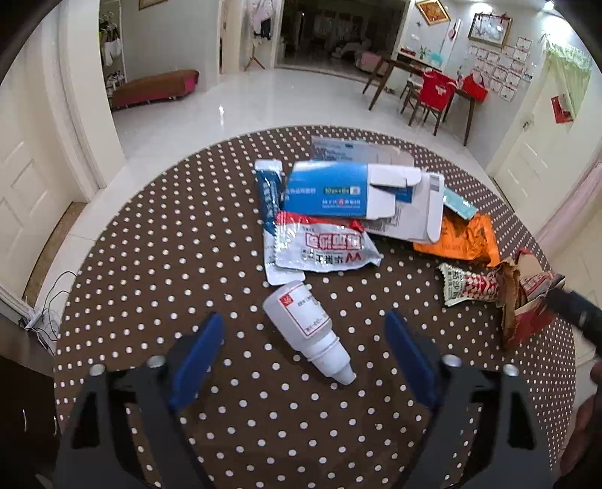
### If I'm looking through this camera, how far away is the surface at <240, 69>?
It's roughly 294.2 cm from the lens.

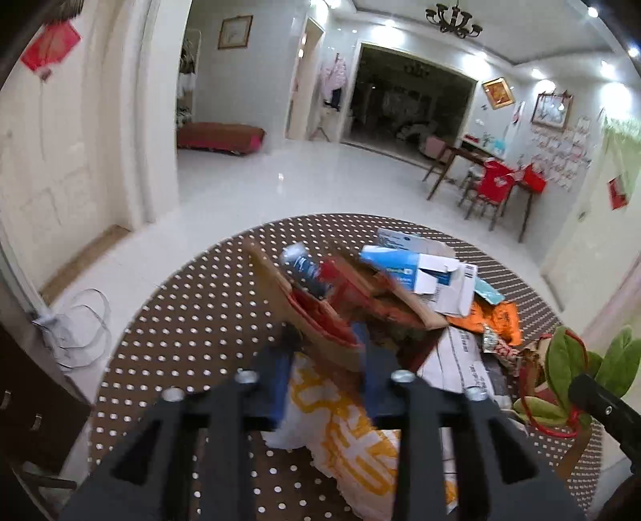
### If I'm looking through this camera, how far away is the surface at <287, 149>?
It's roughly 316.9 cm from the lens.

